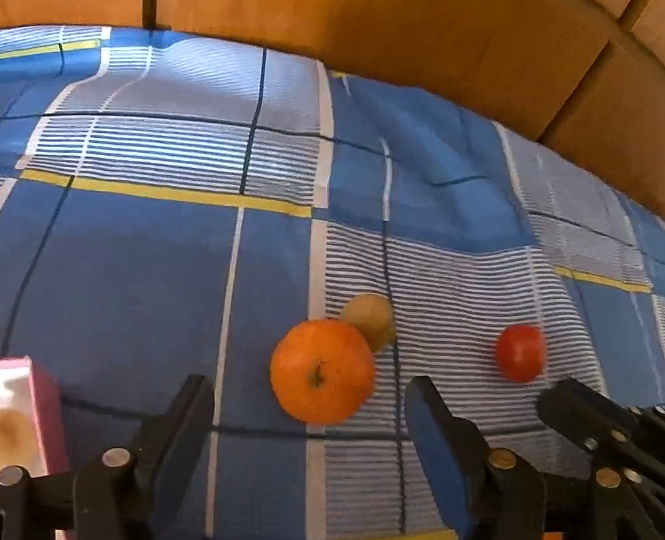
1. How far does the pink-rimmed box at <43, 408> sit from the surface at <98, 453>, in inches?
approx 1.2 inches
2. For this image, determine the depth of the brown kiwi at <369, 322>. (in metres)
0.150 metres, roughly.
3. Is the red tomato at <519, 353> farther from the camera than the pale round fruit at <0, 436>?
Yes
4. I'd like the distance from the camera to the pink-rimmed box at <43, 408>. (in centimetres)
Depth: 9.2 centimetres.
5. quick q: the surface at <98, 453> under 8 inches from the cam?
Yes
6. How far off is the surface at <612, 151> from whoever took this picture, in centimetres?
Estimated at 35.0 centimetres.
